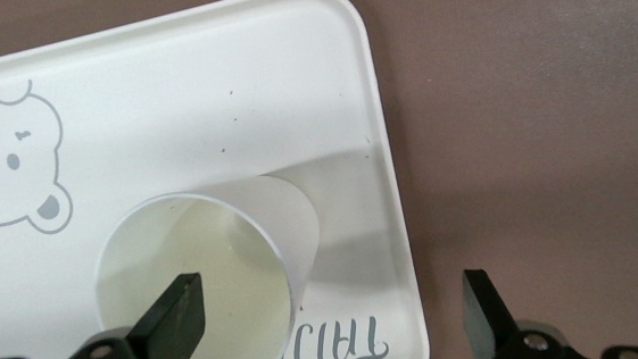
Determine the axial distance between the fingertips and the tray near <254, 83>.
(A) 3.0 inches (B) 5.2 inches
-> A
So is the cup near <257, 252> left of the fingers, or right of them?
(A) left (B) right
-> A
How far vertically does the tray near <254, 83> sit from the gripper's forward line, in the gripper's own frame?
(A) 2.8 inches down (B) 2.8 inches up
-> B
is the gripper right of the tray near <254, 83>
(A) No (B) Yes
-> B
Along the gripper's forward direction, how far do the fingertips have left to the cup near <257, 252>?
(A) 2.7 inches (B) 4.4 inches (C) 1.7 inches (D) 7.1 inches
-> A
